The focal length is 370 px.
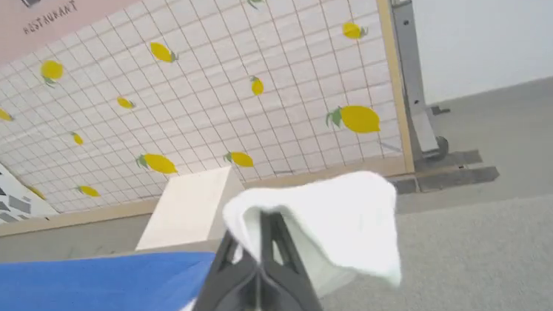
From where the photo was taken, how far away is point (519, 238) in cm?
38.3

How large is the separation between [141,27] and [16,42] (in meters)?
0.348

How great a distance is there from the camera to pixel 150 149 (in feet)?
3.460

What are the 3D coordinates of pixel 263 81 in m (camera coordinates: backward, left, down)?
(-0.868, 0.031, -0.171)

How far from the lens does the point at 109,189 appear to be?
3.954ft

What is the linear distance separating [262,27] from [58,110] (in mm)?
639

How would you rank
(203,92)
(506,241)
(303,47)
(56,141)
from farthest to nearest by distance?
1. (56,141)
2. (203,92)
3. (303,47)
4. (506,241)

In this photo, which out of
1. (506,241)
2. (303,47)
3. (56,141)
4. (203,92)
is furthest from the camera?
(56,141)

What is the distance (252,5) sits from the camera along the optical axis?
76.3cm

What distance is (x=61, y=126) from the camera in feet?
3.419

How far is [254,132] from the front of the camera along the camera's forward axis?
96.5 centimetres

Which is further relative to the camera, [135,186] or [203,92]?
[135,186]

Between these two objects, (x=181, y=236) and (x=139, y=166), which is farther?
(x=139, y=166)

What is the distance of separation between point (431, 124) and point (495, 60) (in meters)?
0.218

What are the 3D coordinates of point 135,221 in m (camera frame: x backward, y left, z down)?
(-1.253, 0.497, 0.234)

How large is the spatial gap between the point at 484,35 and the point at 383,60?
0.318 meters

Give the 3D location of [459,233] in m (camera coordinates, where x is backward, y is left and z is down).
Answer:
(-0.411, -0.199, 0.086)

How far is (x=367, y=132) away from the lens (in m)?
0.917

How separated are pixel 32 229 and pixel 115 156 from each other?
71.6 cm

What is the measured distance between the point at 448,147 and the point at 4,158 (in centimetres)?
136.4

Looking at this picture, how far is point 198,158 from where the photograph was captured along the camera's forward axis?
105.5cm

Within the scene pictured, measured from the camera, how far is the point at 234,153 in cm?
102.4
